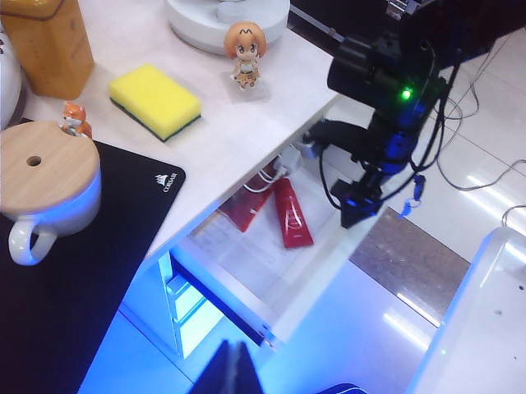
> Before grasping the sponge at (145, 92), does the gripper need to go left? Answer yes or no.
Yes.
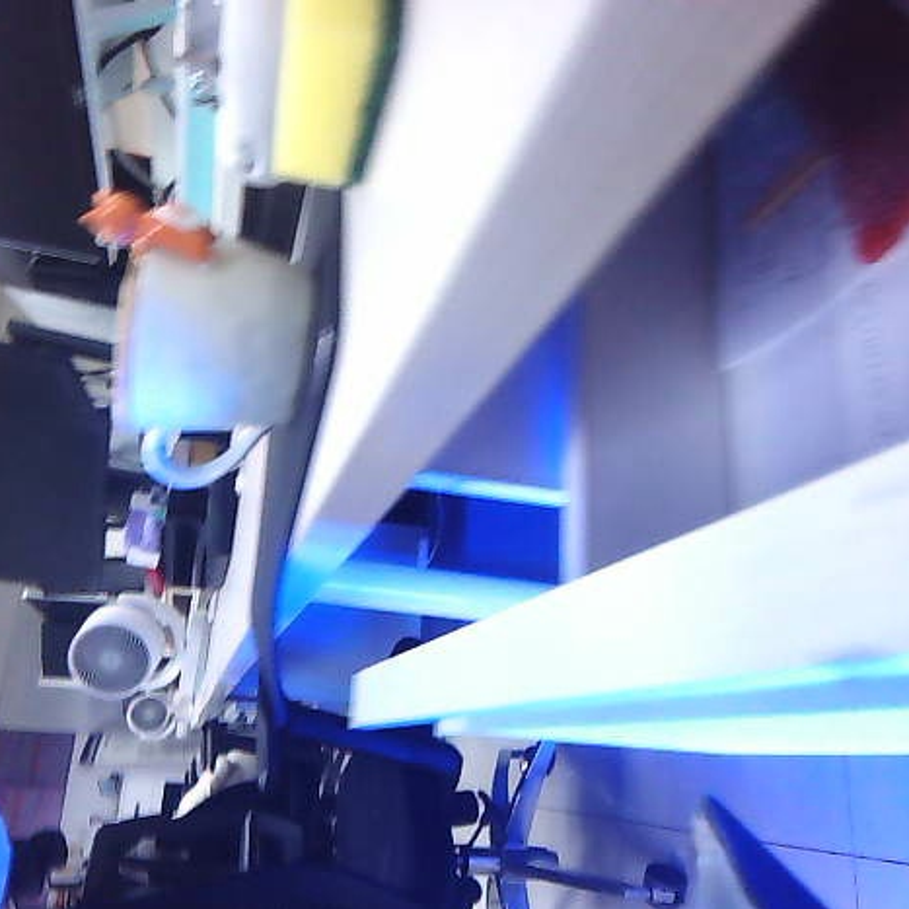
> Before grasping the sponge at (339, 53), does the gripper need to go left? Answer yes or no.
Yes.
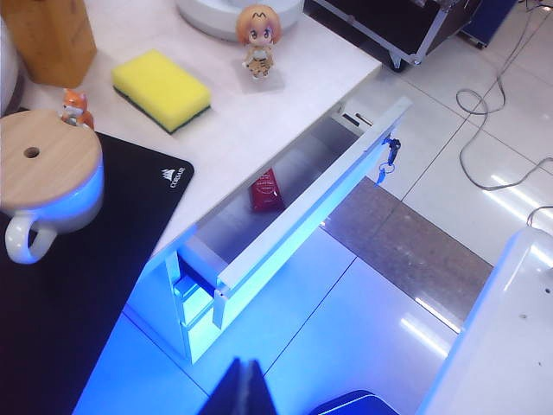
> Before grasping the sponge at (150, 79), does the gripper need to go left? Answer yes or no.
Yes.
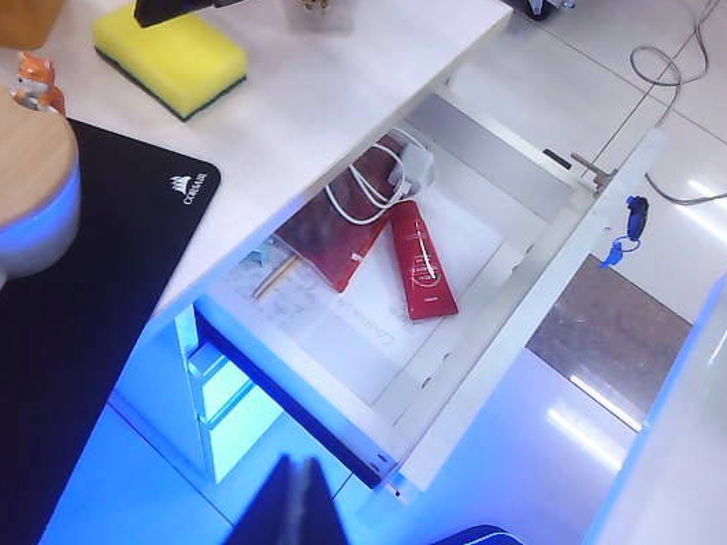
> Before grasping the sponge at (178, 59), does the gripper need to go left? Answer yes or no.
Yes.
